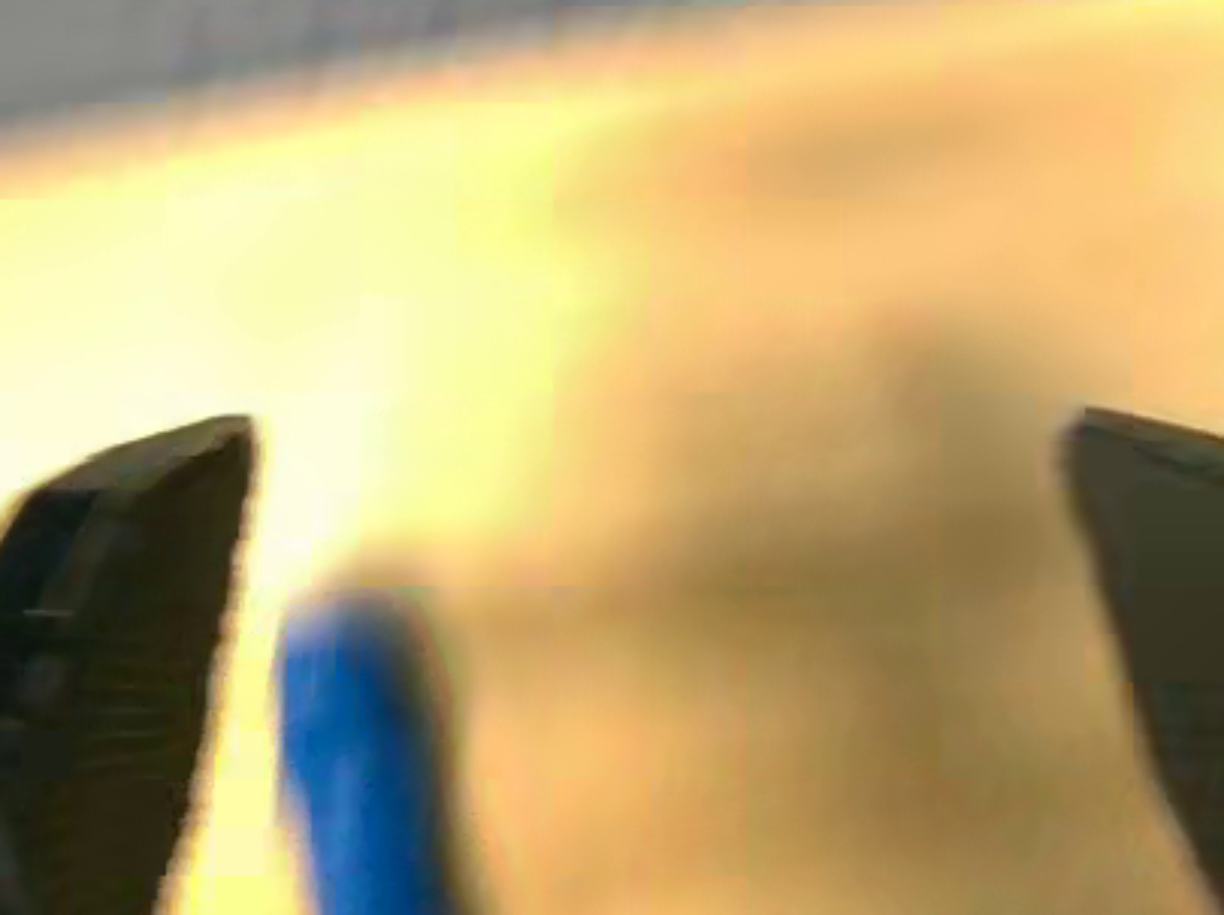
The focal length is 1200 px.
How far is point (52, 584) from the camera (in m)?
0.069
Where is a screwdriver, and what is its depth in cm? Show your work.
Location: (367, 813)
Endpoints: (299, 844), (452, 824)
Apparent size = sqrt((452 - 299)^2 + (844 - 824)^2) = 154 px
Actual size: about 2.2 cm
Distance from the camera = focal length * actual size / apparent size = 1200 * 2.2 / 154 = 17.1 cm
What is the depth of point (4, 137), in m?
0.252
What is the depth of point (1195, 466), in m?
0.083
